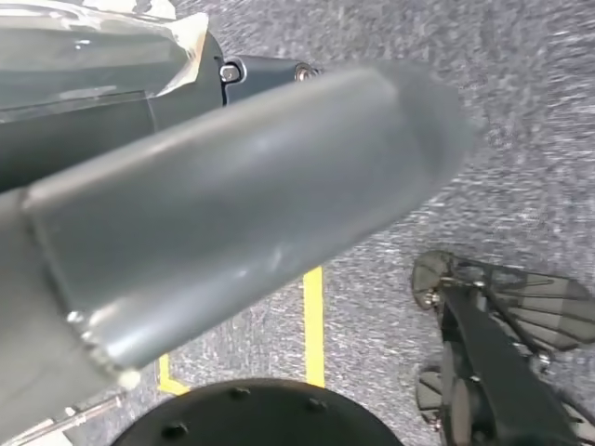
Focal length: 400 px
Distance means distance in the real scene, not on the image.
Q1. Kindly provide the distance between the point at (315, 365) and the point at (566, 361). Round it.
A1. 13 in

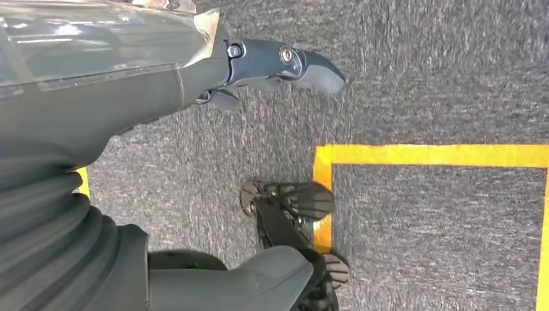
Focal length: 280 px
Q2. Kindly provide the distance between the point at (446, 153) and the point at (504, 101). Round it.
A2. 4 in

